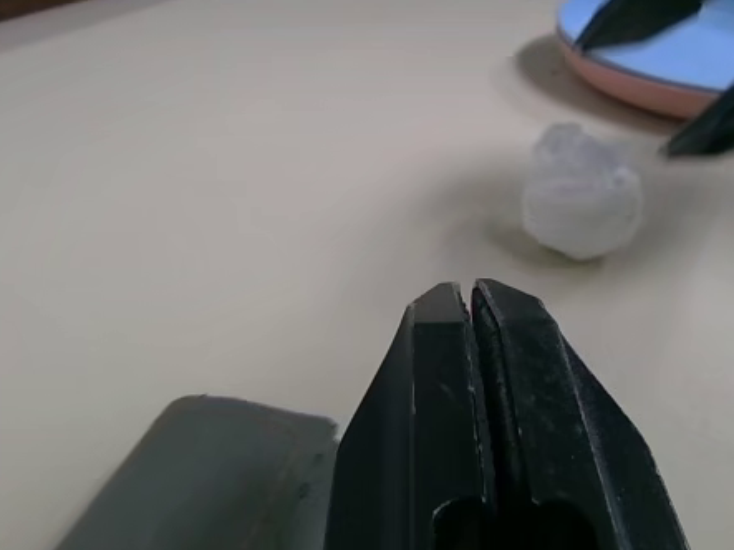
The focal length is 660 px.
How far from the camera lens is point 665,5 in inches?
8.95

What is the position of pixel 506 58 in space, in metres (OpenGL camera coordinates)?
(0.093, 0.144, -0.424)

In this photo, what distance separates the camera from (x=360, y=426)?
70mm

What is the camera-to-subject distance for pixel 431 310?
8.2 cm

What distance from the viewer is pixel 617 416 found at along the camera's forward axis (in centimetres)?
6.7

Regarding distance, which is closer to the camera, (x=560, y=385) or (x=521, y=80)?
(x=560, y=385)

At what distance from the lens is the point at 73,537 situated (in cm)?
13.9

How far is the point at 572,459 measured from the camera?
61 mm

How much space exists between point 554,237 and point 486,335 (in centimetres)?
17.4

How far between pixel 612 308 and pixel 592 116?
0.546 ft

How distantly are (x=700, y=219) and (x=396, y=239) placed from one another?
5.10 inches

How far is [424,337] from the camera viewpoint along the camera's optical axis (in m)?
0.08

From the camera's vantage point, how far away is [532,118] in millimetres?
349

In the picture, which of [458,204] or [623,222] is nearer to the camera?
[623,222]

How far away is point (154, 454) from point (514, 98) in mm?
293

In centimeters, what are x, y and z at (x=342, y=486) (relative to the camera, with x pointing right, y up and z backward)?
(-0.2, -2.0, -6.4)
